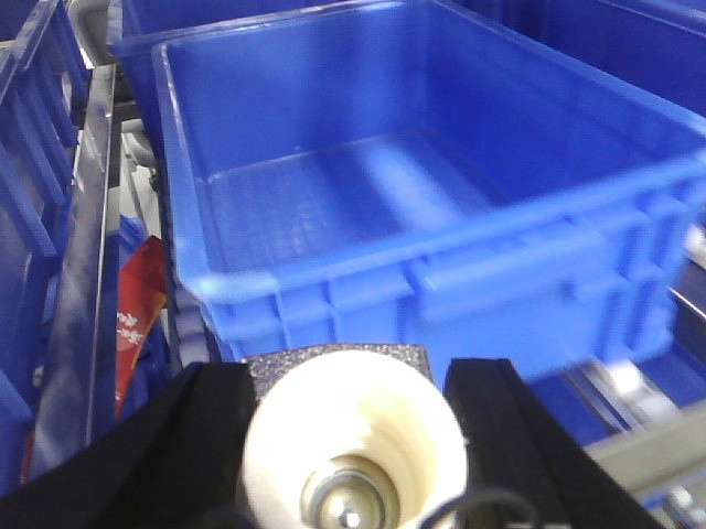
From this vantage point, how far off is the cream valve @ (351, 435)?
about 11.2 cm
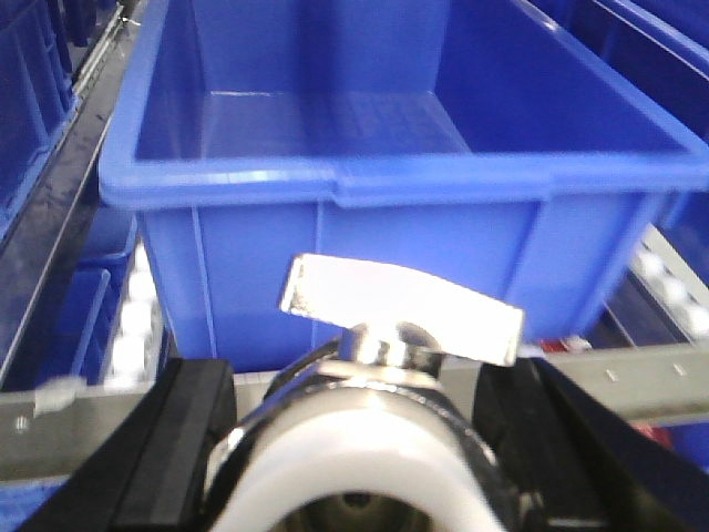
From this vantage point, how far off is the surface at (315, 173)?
about 27.5 cm
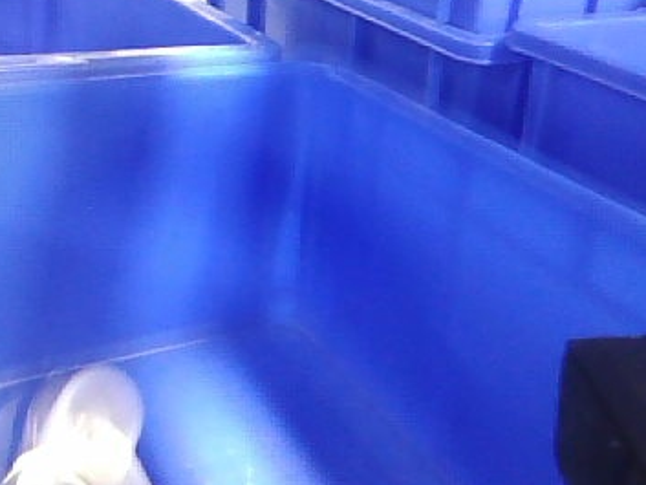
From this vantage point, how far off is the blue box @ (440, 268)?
about 42.2 cm
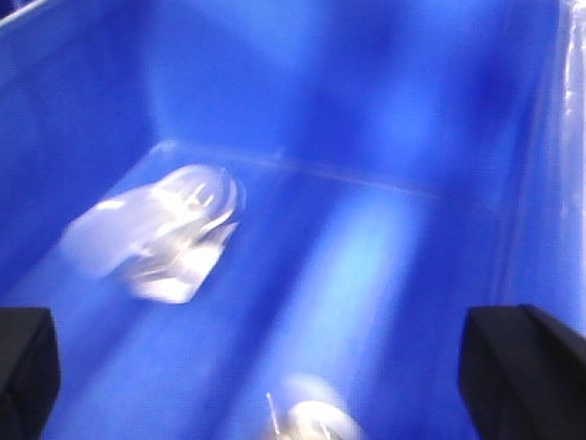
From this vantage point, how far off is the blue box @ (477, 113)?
about 40.3 cm
